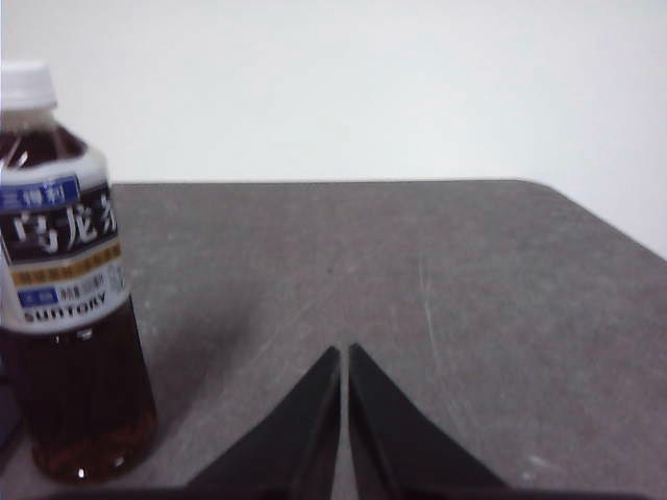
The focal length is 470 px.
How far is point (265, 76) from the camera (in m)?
0.644
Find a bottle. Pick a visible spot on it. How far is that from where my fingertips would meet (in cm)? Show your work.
Where the fingertips would meet: pixel (345, 361), depth: about 12.3 cm
Bottle: pixel (70, 348), depth: about 21.2 cm
Forward = object depth - fingertip depth = 21.2 - 12.3 = 8.9 cm
Right of the fingertips: about -12.3 cm
Down from the fingertips: about 1.5 cm
Distance = sqrt(forward^2 + right^2 + down^2) = sqrt(8.9^2 + (-12.3)^2 + 1.5^2) = 15.3 cm
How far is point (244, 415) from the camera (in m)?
0.295
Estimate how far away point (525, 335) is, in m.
0.379
